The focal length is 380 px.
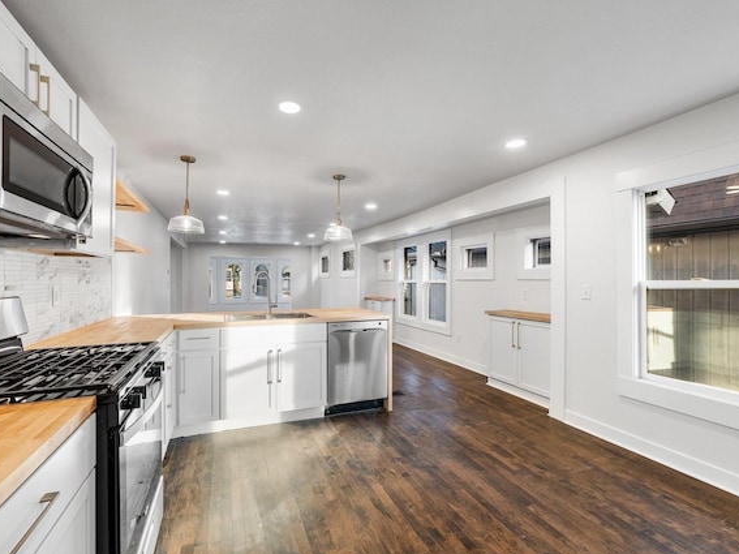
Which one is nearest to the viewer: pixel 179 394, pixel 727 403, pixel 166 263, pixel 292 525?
pixel 292 525

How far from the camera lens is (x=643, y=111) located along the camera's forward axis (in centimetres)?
255

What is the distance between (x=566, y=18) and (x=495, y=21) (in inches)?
11.5

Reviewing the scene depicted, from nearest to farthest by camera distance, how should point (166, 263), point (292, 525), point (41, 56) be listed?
point (41, 56) → point (292, 525) → point (166, 263)

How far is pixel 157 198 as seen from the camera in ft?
16.3

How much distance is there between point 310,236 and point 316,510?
7.47 metres

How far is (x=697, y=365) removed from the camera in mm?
2681

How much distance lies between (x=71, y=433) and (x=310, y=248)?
10.8 metres

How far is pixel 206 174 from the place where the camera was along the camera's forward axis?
391 cm

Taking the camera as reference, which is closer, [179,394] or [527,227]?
[179,394]

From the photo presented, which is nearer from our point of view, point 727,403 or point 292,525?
point 292,525

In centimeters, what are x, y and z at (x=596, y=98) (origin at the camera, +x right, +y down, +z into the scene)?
(137, -108, 235)

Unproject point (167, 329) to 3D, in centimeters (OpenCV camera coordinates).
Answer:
(-146, 38, 273)

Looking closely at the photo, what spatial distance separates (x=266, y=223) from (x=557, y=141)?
534 cm

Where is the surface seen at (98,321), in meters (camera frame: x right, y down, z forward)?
(-2.25, 0.37, 3.12)

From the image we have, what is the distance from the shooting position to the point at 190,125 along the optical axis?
2.69 meters

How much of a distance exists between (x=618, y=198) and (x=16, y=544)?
3646 mm

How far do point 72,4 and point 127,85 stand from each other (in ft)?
2.09

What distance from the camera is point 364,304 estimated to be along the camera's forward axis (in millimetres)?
8279

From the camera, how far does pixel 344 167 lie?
3710 mm

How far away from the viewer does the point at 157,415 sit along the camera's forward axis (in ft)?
6.00

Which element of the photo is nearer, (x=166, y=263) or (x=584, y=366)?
(x=584, y=366)

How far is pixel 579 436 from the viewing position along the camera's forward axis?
3149 millimetres
